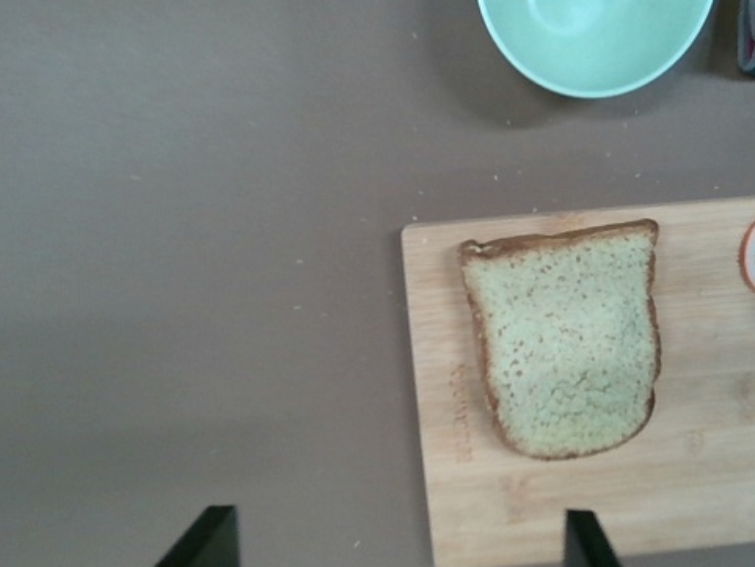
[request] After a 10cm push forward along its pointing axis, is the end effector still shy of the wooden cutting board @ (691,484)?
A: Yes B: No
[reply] A: Yes
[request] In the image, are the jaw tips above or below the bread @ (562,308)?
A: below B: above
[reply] A: below
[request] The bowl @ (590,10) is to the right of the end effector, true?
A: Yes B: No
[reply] A: Yes
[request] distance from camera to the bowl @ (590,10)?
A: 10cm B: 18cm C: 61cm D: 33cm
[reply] D: 33cm
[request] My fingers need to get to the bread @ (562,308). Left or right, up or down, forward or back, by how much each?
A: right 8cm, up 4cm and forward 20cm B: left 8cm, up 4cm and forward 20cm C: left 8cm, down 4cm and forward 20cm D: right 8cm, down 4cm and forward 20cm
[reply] A: right 8cm, up 4cm and forward 20cm
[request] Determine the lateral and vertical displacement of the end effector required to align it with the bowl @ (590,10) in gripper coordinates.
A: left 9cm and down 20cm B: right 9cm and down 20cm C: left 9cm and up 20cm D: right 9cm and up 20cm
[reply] D: right 9cm and up 20cm
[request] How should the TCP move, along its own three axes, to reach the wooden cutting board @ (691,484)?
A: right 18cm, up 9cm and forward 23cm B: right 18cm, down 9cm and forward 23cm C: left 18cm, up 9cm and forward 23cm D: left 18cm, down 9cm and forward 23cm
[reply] B: right 18cm, down 9cm and forward 23cm
